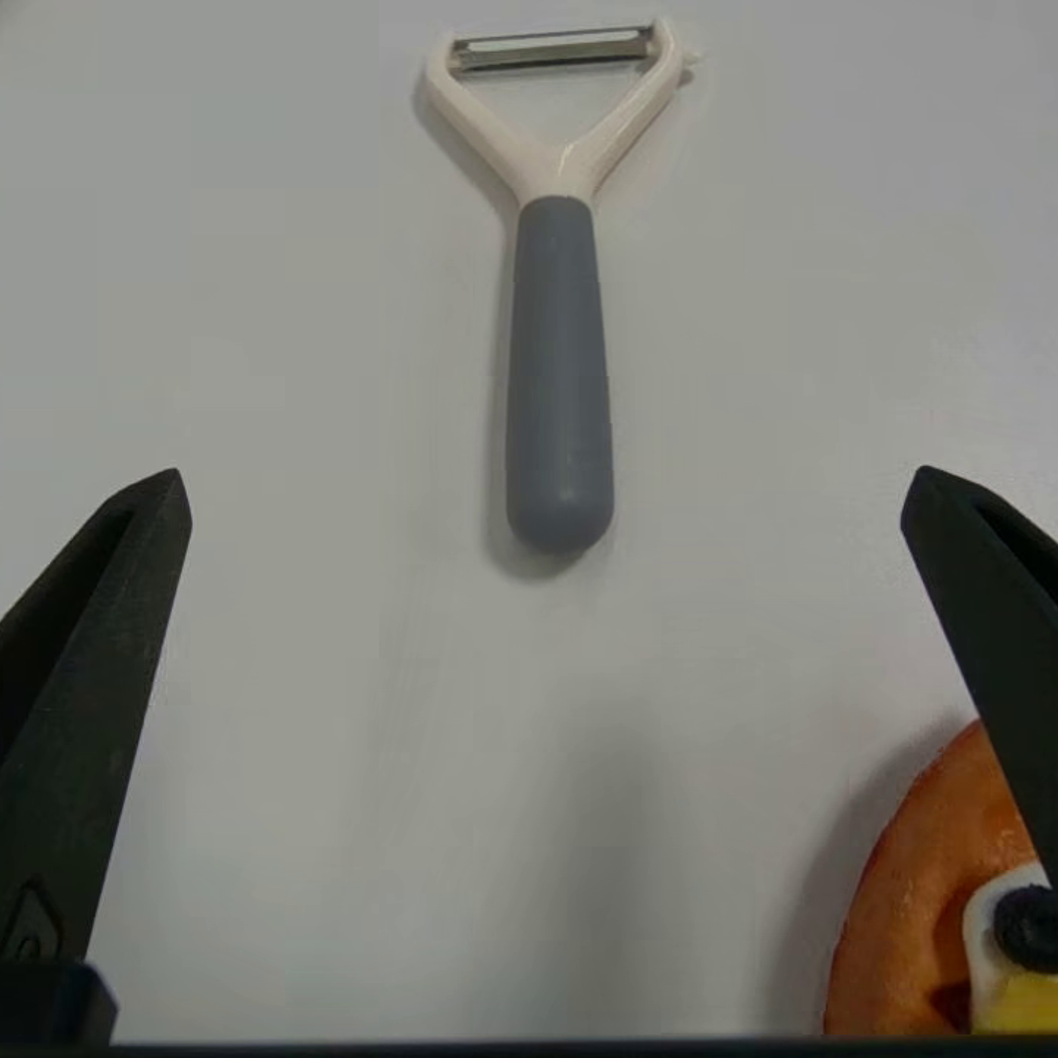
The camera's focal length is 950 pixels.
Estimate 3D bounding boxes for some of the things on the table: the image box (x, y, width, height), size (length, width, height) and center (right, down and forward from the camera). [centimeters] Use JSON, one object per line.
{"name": "gray handled vegetable peeler", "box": [425, 19, 269, 535], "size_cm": [13.4, 6.1, 2.2], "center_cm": [0.5, -5.9, 22.7]}

